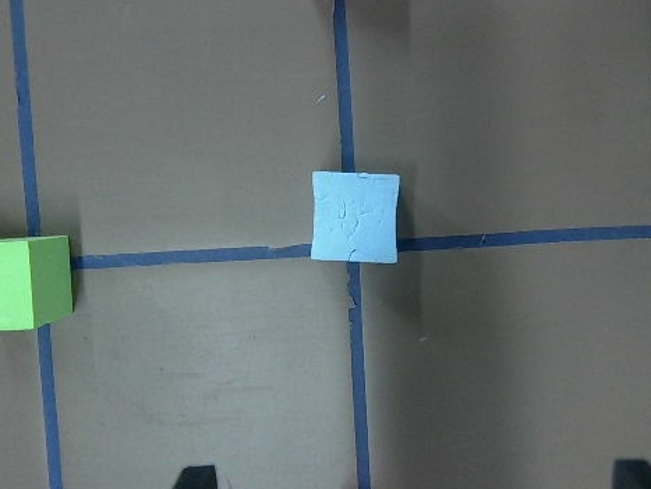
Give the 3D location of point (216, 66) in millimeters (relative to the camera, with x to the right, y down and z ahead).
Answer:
(-80, -132, 485)

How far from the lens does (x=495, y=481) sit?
49.4 cm

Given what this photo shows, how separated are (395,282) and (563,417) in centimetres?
16.7

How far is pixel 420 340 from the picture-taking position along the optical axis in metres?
0.491

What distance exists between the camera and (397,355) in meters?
0.492

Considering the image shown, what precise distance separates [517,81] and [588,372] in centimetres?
22.8

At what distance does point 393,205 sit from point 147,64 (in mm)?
215

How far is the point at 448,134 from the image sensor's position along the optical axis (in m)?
0.481

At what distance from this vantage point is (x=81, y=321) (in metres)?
0.501

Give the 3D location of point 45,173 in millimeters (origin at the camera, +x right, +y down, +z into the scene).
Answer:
(-209, -53, 495)

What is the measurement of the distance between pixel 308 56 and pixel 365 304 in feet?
0.625

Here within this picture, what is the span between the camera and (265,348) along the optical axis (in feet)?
1.628

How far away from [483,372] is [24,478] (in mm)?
362

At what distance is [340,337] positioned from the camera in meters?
0.493

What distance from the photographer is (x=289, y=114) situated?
19.09 inches

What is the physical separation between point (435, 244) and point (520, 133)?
105 millimetres

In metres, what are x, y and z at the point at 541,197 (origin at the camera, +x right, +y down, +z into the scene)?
(0.163, -0.036, 0.480)

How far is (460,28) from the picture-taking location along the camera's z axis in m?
0.475
